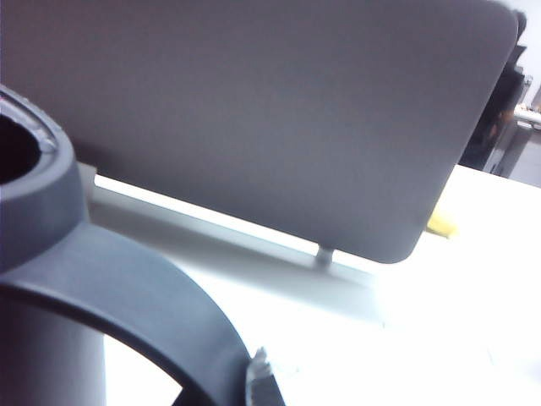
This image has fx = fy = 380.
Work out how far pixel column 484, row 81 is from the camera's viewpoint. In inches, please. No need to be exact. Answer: 16 in.
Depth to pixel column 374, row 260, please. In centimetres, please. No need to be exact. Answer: 50 cm or so.
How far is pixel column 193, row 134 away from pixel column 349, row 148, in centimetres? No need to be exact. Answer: Looks like 20 cm.
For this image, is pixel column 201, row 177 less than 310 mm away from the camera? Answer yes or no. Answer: No
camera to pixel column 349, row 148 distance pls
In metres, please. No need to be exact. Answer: Maybe 0.45 m.
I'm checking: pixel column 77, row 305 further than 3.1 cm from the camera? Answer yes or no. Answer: Yes
